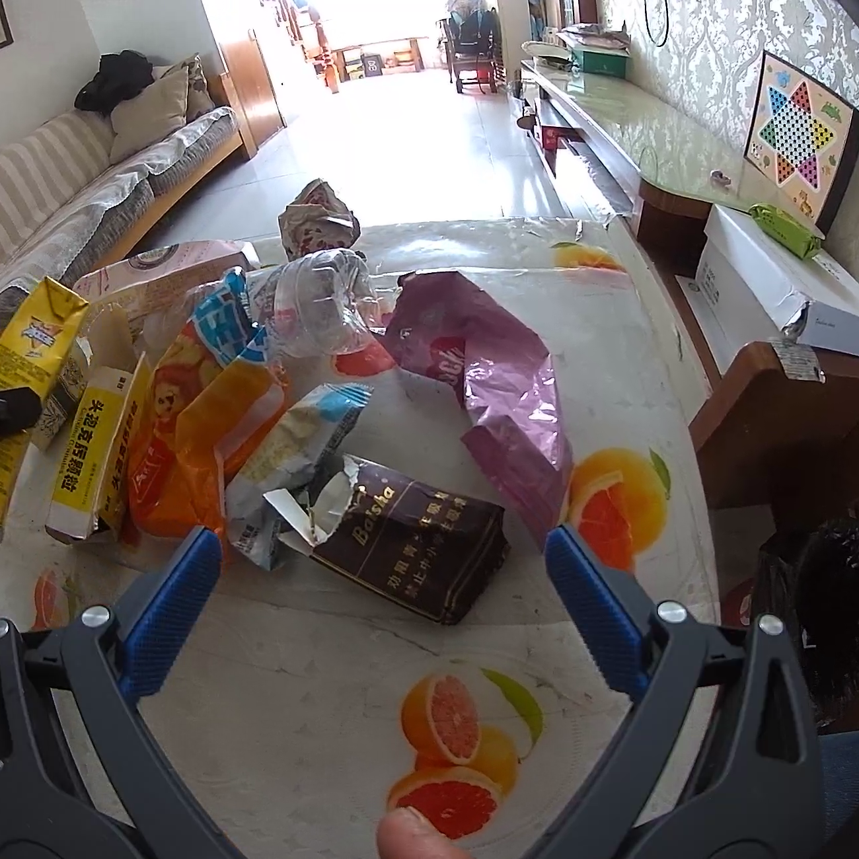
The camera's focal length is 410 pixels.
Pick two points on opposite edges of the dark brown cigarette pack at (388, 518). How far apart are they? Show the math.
True span ≈ 4.5 cm
Edge pixels: (359, 582), (408, 477)
Apparent span = √((408 - 359)² + (582 - 477)²) = 116 px
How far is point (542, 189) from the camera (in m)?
1.206
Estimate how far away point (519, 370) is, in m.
0.170
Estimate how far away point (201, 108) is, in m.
1.542
